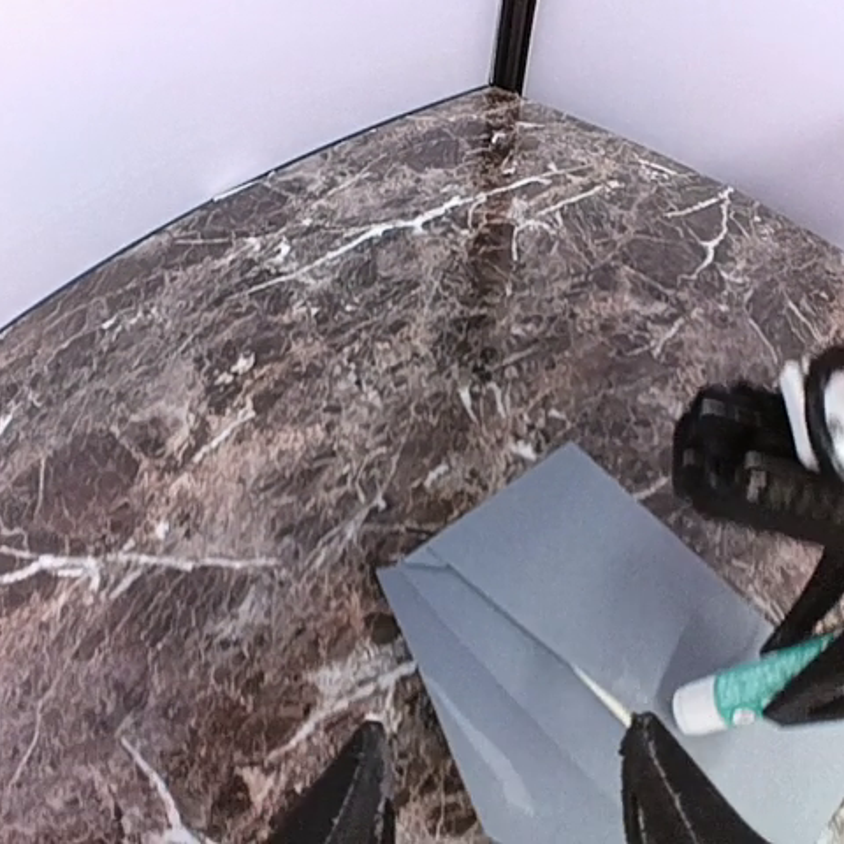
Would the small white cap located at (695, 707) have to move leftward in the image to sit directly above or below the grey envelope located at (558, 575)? yes
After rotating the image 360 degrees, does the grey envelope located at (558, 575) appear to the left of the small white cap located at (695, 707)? yes
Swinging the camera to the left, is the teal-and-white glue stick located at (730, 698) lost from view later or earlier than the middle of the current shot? earlier
